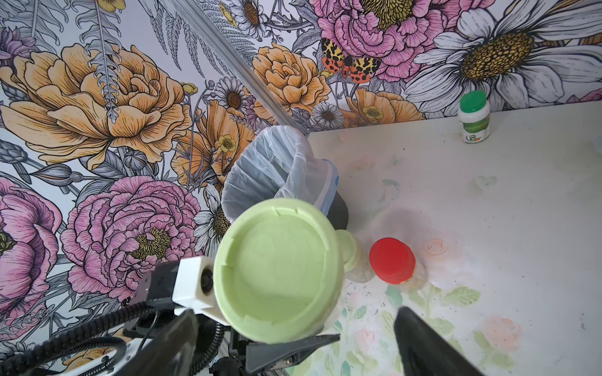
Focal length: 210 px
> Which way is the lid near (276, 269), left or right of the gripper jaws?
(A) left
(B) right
(A) left
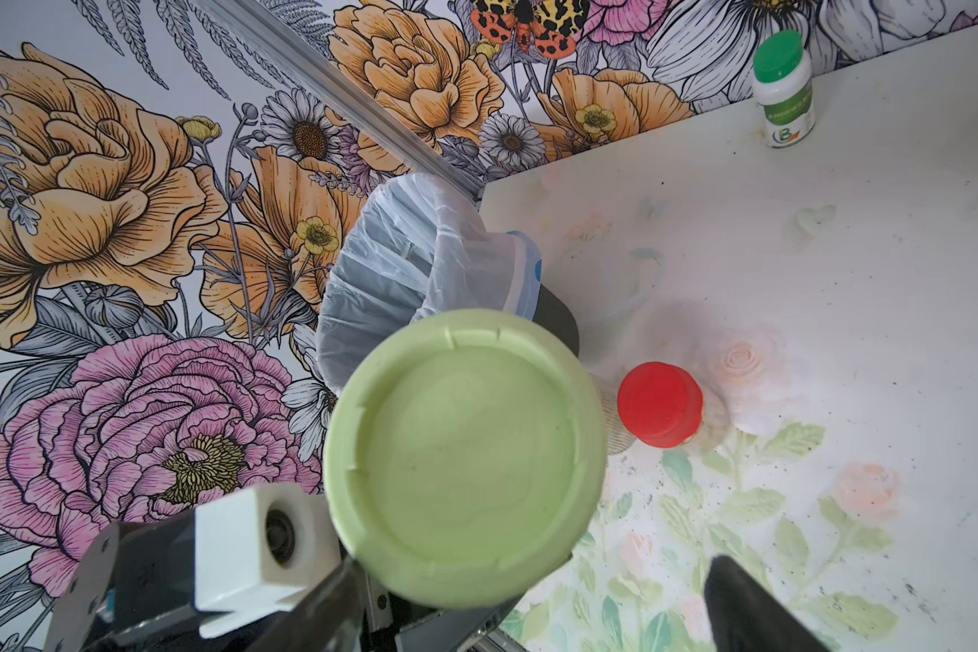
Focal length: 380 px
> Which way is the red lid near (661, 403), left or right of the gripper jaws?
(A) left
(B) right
(B) right
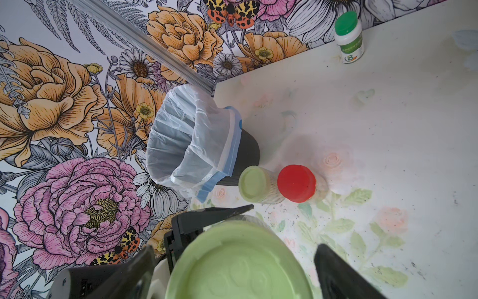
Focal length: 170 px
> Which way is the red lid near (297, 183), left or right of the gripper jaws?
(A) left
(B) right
(B) right
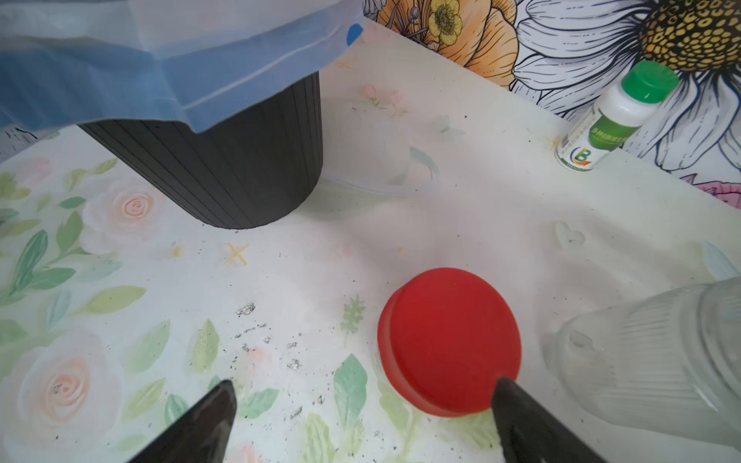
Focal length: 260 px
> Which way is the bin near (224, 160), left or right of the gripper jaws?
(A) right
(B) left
(B) left
